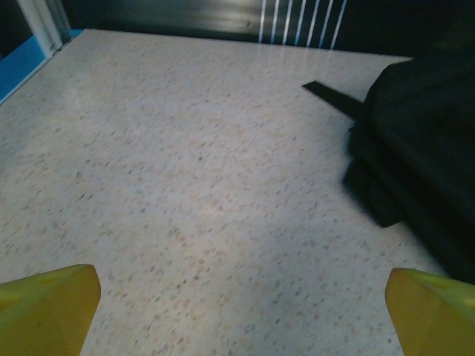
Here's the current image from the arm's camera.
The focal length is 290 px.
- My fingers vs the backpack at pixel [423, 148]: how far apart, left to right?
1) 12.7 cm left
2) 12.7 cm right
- 2
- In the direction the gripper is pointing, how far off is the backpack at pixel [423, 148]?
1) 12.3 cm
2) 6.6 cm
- 1
